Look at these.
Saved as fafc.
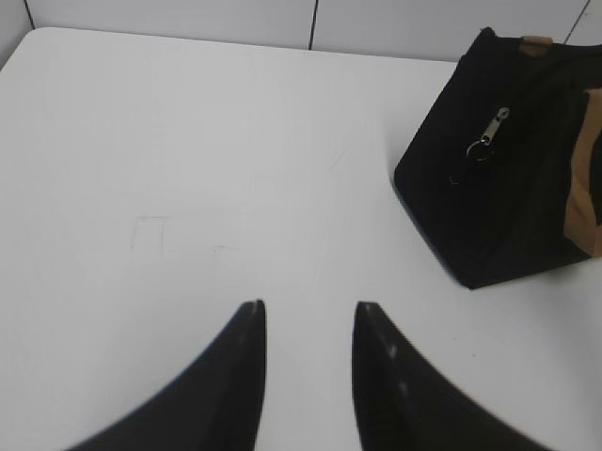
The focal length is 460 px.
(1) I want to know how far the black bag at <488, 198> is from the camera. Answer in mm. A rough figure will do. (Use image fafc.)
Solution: 345
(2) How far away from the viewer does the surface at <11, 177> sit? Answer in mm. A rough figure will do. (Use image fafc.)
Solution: 413
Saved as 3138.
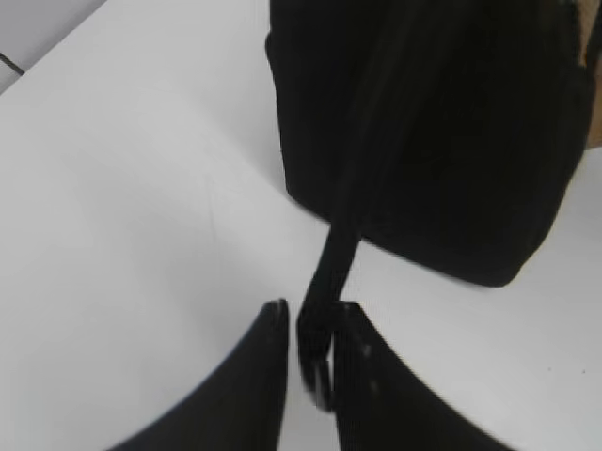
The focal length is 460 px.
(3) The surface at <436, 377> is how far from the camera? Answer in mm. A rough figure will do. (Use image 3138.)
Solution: 274
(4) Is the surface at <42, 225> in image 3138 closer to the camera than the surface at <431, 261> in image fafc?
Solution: Yep
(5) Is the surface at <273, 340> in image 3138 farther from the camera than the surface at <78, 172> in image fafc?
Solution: Nope
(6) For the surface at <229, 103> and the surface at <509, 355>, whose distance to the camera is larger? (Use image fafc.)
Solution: surface at <229, 103>
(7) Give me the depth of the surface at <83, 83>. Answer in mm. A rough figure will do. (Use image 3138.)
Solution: 386
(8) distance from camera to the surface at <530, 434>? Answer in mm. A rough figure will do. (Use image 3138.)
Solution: 257
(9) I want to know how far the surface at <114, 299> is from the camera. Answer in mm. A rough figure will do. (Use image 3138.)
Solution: 318
